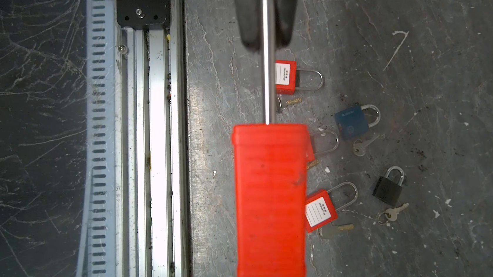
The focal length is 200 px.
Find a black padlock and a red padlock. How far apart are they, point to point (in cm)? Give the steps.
Black padlock: at (386, 192), depth ≈ 27.7 cm
Red padlock: at (320, 208), depth ≈ 26.2 cm
Difference in the image plane ≈ 9.9 cm
Depth difference = 27.7 - 26.2 = 1.5 cm
Total distance = sqrt(difference in the image plane^2 + depth difference^2) = sqrt(9.9^2 + 1.5^2) = 10.0 cm
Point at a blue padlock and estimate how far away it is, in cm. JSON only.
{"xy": [353, 125], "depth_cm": 27.6}
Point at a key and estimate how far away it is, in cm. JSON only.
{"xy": [359, 146], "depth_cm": 28.5}
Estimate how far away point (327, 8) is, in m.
0.298
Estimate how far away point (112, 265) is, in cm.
26.8
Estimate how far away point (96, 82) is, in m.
0.280
